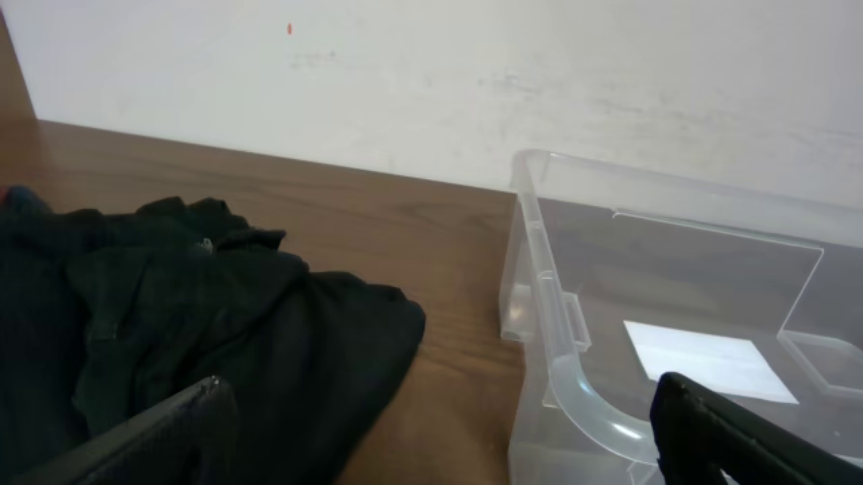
how far forward must the claw go to be level with the container at [691, 276]
In centimeters, please. Reply in plain English.

Still 27.9 centimetres.

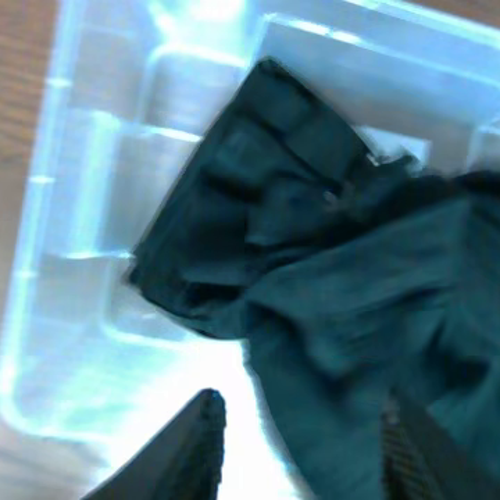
how far forward must the claw go to be level with the container at [457, 90]
In centimeters, please. Reply in plain English.

Still 27.4 centimetres.

